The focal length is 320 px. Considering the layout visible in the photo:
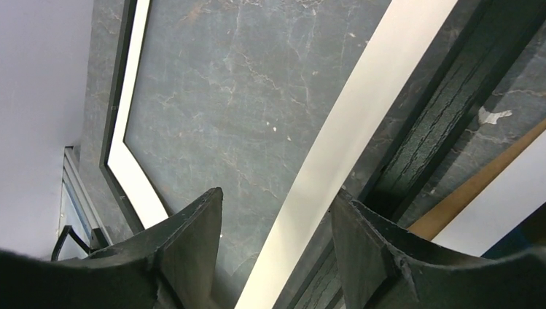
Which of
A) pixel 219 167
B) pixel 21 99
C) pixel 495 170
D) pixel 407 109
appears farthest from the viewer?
pixel 21 99

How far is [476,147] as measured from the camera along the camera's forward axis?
0.12 metres

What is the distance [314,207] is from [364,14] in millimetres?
101

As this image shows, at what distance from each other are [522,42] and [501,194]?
0.06 metres

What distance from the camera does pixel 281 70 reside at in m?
0.20

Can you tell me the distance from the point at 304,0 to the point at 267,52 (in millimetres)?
39

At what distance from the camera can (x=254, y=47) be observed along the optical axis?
0.696ft

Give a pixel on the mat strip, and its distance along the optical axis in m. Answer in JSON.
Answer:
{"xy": [351, 143], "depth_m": 0.151}

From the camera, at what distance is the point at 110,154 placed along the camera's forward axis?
0.41 meters

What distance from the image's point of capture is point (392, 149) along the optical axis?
14.6 cm

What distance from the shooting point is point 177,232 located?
9.0 centimetres

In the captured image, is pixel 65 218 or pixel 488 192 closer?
pixel 488 192

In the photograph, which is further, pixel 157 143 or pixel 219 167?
pixel 157 143

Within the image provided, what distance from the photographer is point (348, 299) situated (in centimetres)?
11.1

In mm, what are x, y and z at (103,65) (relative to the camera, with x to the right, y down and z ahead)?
(-227, -120, 427)

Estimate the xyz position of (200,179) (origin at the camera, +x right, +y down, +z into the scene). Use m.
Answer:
(-0.062, 0.022, 0.270)

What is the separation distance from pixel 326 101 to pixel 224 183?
111 millimetres

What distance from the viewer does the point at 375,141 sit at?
15.4 cm
